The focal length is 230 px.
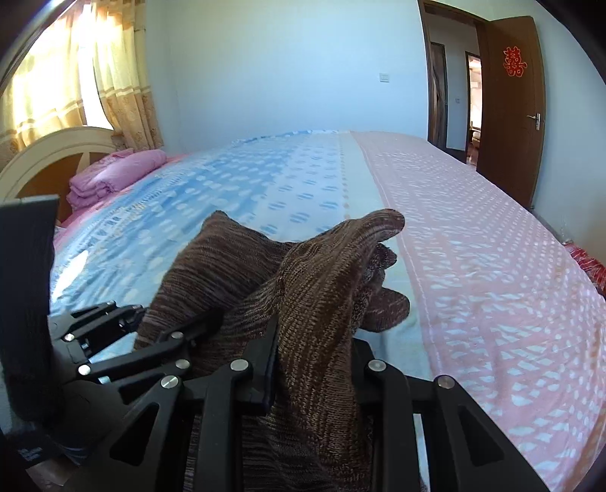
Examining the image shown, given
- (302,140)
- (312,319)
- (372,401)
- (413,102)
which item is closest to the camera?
(372,401)

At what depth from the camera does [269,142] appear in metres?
1.022

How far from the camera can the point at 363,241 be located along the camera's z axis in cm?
10.8

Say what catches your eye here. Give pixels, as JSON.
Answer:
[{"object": "headboard", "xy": [49, 151]}, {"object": "open brown door", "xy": [508, 106]}]

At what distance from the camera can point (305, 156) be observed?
68.6cm

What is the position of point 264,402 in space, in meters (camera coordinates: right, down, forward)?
(-0.013, 0.044, 0.062)

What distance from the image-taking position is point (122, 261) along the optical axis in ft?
1.103

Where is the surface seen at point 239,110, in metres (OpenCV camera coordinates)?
(-0.626, -1.431, 1.824)

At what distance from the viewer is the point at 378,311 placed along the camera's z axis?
0.464 ft

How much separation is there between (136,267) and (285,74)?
2.129 meters

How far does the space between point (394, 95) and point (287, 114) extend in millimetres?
1014

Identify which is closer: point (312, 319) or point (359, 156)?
point (312, 319)

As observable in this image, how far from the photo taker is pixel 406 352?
6.48 inches

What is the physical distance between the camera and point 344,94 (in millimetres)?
1683

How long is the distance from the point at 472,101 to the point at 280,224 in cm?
445.9

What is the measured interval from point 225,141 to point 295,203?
2.101m

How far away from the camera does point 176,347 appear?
3.98 inches
